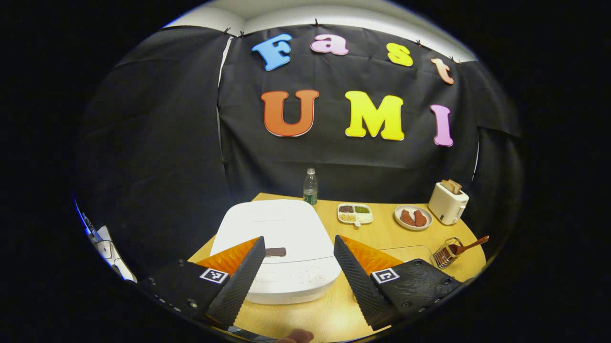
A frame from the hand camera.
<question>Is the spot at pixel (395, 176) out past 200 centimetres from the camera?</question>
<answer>Nope.</answer>
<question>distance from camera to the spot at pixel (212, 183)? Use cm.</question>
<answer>About 75.9 centimetres from the camera.</answer>
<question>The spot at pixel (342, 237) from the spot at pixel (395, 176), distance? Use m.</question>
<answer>Roughly 0.780 metres in a straight line.</answer>
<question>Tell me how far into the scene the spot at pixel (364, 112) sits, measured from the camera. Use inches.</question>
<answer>Maybe 26.5 inches.</answer>
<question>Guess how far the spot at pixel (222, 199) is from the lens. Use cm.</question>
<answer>About 82.8 centimetres.</answer>
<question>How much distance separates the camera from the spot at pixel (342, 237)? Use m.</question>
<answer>About 0.134 metres.</answer>
